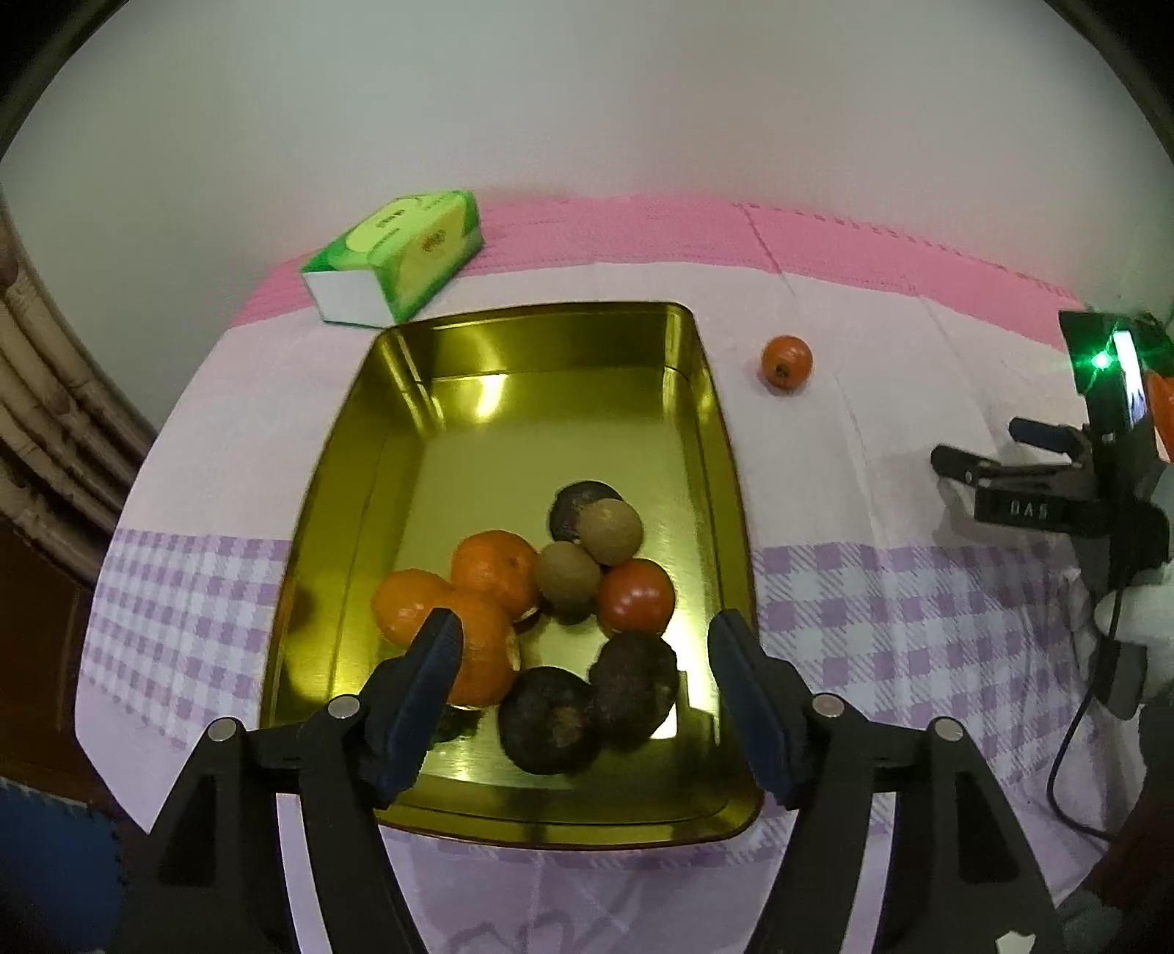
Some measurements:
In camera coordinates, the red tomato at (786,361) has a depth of 228 millimetres.
